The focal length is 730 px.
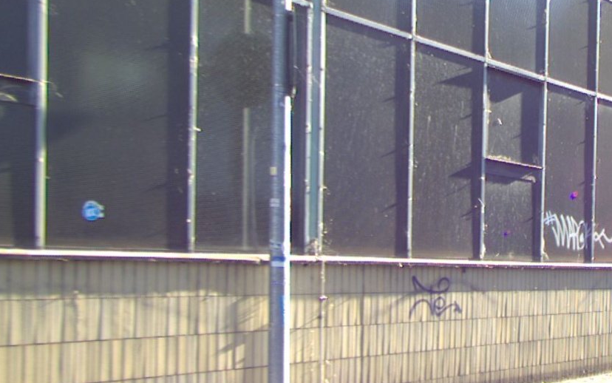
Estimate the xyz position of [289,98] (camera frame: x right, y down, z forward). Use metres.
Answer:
(-0.11, -0.68, 5.88)

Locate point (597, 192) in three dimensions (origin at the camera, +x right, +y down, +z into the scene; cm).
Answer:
(340, -1, 821)

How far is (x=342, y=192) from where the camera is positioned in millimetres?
6123

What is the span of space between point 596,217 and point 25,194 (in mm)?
6160

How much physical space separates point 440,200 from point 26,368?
368 cm

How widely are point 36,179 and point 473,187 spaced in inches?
155

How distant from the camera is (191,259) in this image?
5.20 meters

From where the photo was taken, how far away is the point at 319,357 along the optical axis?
18.9ft

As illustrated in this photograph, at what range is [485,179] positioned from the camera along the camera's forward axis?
23.3ft

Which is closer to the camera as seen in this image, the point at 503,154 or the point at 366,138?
the point at 366,138

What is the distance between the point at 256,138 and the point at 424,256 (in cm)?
193

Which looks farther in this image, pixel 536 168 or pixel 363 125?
pixel 536 168

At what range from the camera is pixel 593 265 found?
7960 mm

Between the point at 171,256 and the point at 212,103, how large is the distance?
1.10 metres

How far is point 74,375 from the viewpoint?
4.74m

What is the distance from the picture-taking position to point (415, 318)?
6347 mm

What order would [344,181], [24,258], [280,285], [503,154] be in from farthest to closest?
[503,154] → [344,181] → [280,285] → [24,258]

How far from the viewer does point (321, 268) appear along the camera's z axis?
584 centimetres

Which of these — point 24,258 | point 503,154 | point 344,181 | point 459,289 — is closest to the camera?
point 24,258

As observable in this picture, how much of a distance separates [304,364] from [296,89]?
6.57ft

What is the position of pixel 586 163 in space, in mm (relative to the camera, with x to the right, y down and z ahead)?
(3194, -330, 8059)

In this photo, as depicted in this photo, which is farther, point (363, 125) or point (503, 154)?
point (503, 154)

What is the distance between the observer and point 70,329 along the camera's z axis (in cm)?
474
